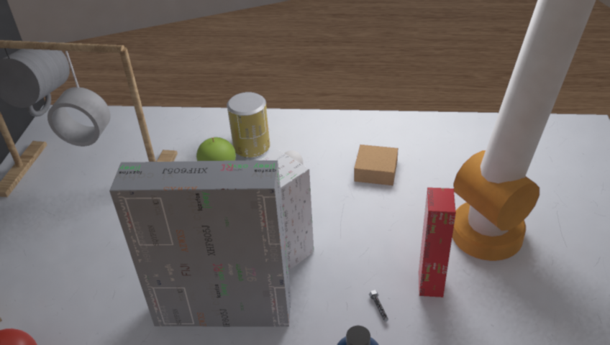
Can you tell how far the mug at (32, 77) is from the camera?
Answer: 1088 mm
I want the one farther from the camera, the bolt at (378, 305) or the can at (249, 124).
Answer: The can
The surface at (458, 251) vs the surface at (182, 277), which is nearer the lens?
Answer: The surface at (182, 277)
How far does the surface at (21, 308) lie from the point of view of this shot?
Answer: 991 mm
